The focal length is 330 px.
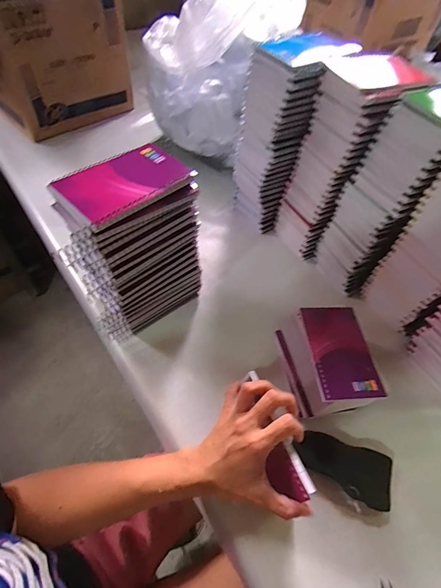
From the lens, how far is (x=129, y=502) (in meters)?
0.33

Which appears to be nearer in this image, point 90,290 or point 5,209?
point 90,290

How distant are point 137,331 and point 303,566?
341 millimetres

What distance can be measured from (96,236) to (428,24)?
114.5 cm

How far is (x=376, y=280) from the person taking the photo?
0.51m

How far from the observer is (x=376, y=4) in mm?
799

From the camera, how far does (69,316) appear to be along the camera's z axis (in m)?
1.39

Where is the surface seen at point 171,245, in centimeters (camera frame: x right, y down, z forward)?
(-6.2, -6.1, 40.9)

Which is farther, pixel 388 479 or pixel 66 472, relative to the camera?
pixel 388 479

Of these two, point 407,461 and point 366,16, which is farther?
point 366,16

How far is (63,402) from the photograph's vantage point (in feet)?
3.96

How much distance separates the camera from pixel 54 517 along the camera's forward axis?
314 mm

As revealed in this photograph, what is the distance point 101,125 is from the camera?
79.5 cm

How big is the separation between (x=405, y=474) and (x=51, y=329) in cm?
132.9

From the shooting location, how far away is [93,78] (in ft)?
2.35

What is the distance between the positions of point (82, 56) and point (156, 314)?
596mm

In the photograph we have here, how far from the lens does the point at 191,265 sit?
1.538 ft

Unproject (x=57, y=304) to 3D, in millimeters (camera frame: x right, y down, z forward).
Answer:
(-690, 45, 1392)

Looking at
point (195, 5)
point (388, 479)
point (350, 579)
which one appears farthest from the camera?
point (195, 5)

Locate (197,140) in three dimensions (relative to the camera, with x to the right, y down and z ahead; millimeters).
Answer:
(-45, -302, 646)

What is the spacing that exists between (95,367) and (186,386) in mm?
971

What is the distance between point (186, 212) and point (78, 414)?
1072 mm

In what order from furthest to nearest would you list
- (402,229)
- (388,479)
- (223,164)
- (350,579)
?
(223,164) > (402,229) > (388,479) > (350,579)
